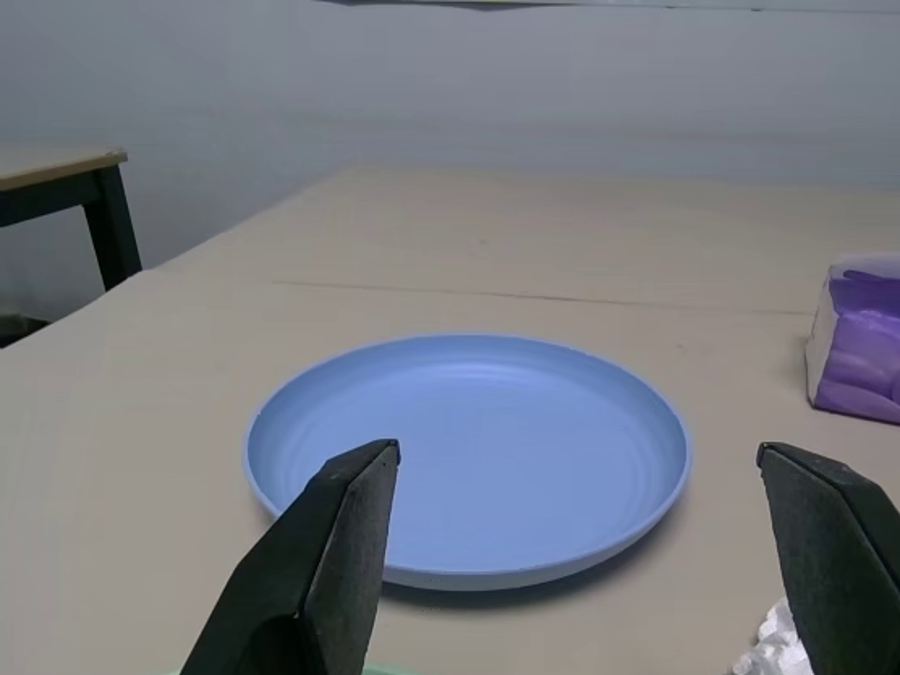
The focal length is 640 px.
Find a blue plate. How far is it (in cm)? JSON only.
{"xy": [544, 457], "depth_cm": 28.9}
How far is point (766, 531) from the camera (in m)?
0.258
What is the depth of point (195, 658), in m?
0.069
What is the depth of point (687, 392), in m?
0.362
